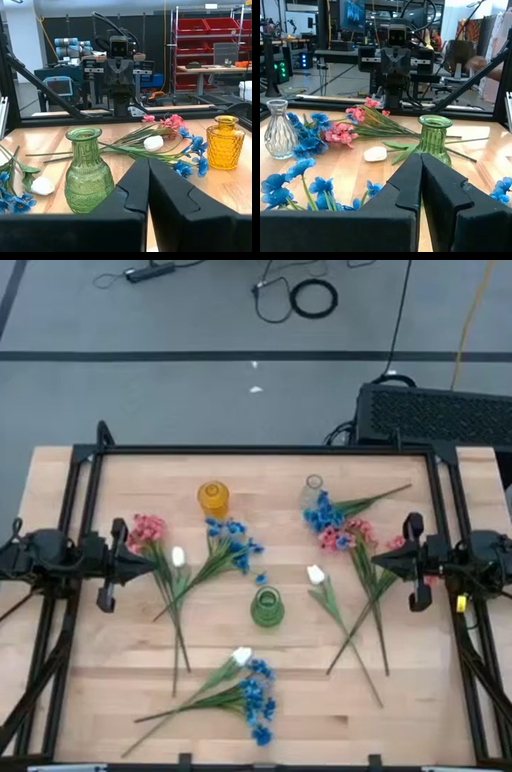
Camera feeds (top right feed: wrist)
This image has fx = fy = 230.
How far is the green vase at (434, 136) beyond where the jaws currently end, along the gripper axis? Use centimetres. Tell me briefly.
Around 20.0 centimetres forward.
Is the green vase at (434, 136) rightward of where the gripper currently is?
yes
